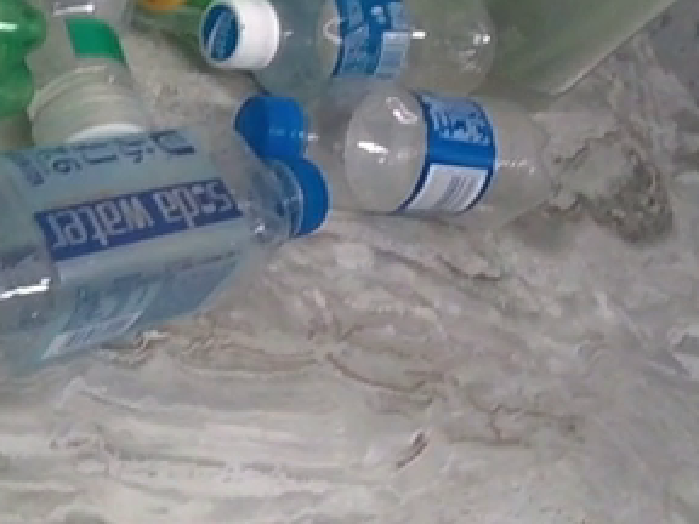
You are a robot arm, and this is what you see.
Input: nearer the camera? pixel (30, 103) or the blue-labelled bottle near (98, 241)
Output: blue-labelled bottle near (98, 241)
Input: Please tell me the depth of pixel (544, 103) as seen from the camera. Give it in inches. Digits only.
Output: 23.9
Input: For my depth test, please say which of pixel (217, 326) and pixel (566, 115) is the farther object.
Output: pixel (566, 115)
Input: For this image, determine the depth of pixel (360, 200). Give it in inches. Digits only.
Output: 16.4
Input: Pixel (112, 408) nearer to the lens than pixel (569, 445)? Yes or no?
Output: yes
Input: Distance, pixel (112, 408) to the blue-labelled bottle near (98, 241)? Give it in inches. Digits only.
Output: 2.7
